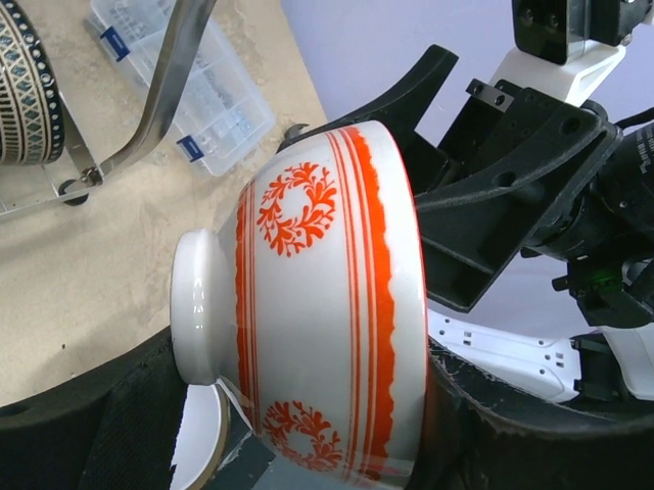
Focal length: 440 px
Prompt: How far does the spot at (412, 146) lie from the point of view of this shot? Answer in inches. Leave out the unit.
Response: 10.7

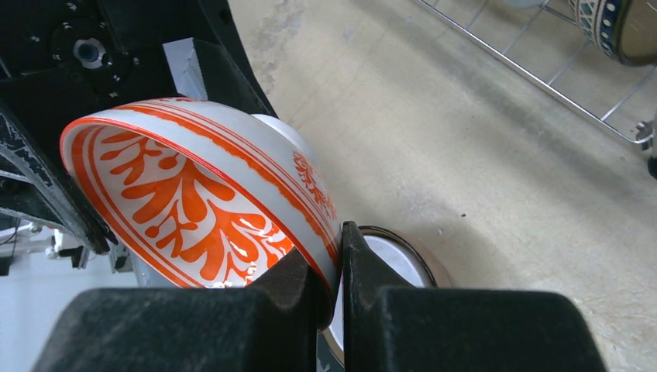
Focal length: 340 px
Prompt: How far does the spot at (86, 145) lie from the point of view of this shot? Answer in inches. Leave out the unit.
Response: 4.7

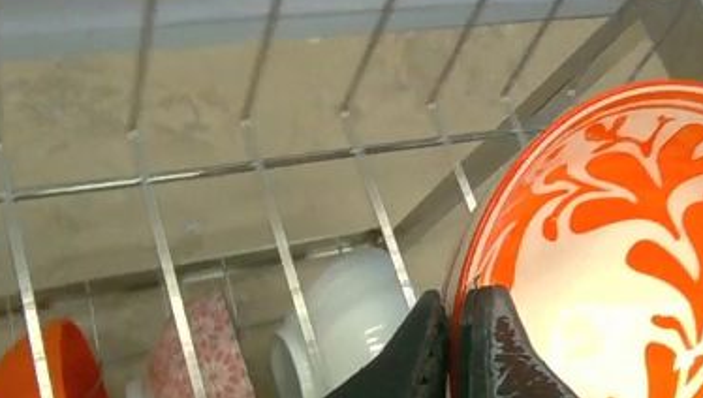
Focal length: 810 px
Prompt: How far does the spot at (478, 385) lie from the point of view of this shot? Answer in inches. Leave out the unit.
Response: 3.9

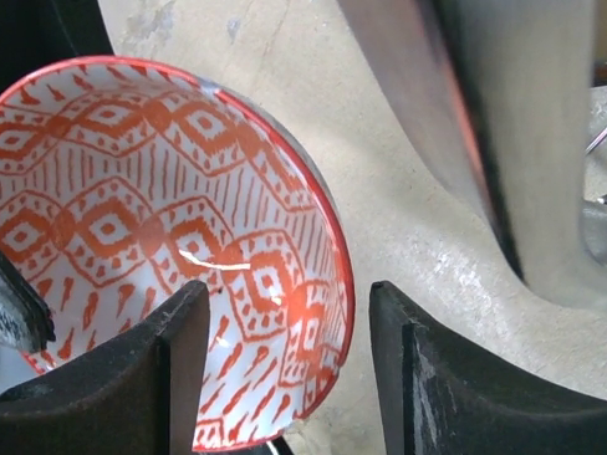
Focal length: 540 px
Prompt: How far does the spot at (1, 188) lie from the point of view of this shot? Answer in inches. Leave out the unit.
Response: 6.1

